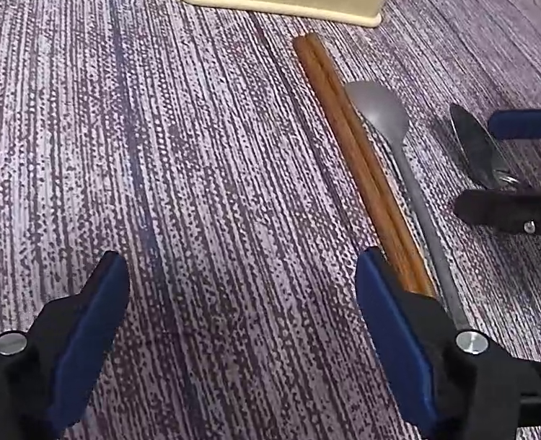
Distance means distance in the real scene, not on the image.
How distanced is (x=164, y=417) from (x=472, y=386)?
8.8 centimetres

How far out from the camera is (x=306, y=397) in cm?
13.6

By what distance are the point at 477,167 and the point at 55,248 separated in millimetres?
195

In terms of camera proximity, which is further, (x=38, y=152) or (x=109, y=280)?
(x=38, y=152)

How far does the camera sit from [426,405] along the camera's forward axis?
7.0cm

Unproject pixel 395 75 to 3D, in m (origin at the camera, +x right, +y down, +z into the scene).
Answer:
(0.073, -0.080, 0.237)

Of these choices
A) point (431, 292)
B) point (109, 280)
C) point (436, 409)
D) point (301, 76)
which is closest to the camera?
point (436, 409)

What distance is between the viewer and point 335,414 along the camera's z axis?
13.6 cm

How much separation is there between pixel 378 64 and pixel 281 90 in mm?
74

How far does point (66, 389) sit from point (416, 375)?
64mm

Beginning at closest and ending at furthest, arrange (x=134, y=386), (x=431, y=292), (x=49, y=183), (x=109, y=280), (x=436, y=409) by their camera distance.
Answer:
(x=436, y=409) → (x=109, y=280) → (x=134, y=386) → (x=49, y=183) → (x=431, y=292)

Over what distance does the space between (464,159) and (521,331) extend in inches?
3.77

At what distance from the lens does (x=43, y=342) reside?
3.00 inches

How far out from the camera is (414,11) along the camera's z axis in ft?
0.94

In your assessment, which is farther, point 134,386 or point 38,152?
point 38,152

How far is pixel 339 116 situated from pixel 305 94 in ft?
0.07

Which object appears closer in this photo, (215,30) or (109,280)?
(109,280)

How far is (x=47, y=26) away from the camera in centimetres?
17.4

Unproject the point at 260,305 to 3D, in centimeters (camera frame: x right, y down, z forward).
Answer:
(-0.3, 2.9, 14.7)

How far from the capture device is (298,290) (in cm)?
15.5

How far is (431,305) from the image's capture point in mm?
93

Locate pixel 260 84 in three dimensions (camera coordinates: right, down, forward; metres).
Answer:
(-0.005, -0.062, 0.197)

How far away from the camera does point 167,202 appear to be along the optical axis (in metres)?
0.15
